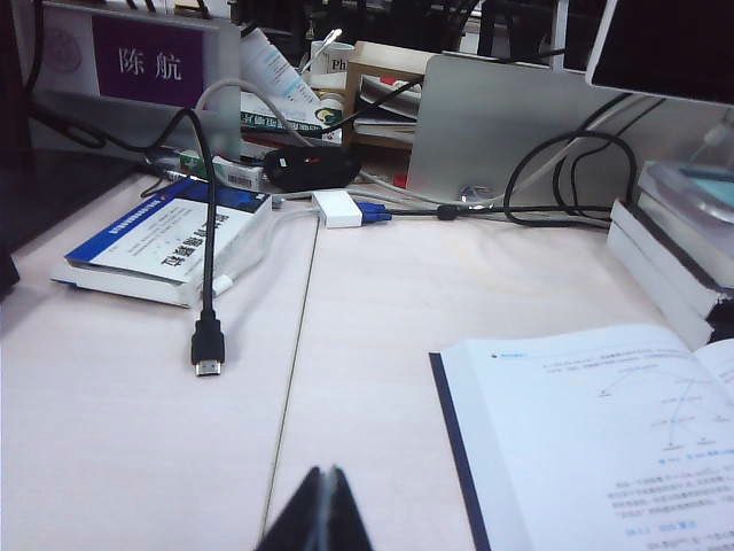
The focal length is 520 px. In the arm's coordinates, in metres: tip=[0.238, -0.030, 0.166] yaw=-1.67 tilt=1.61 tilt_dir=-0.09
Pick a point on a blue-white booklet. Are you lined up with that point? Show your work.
Blue-white booklet: at (166, 241)
Spot straight below the gripper: below the image
Error right in the image ~ -0.154 m
Error up in the image ~ 0.321 m
Image right, in the arm's axes = (cos(yaw), sin(yaw)) = (cos(-1.67), sin(-1.67)) = (-0.099, -0.995)
Image up, in the arm's axes = (-sin(yaw), cos(yaw)) = (0.995, -0.099)
Move = error right * image right + error up * image up = -0.154 * (-0.099, -0.995) + 0.321 * (0.995, -0.099) = (0.335, 0.121) m
Goal = tip + move = (0.238, -0.030) + (0.335, 0.121) = (0.573, 0.091) m
Distance to move = sqrt(0.335**2 + 0.121**2) = 0.356 m
Lined up (within 0.02 m)? 0.356 >= 0.02, so no
